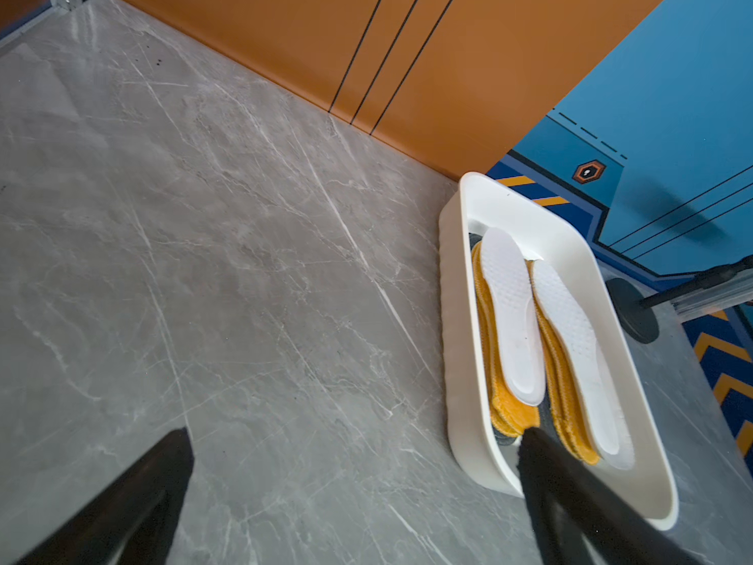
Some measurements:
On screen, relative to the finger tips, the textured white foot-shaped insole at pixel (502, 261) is higher.
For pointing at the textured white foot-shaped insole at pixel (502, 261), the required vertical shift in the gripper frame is down.
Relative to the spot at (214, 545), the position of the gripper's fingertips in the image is higher.
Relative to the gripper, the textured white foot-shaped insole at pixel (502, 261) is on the right.
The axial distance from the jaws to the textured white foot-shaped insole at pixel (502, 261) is 32.1 centimetres.
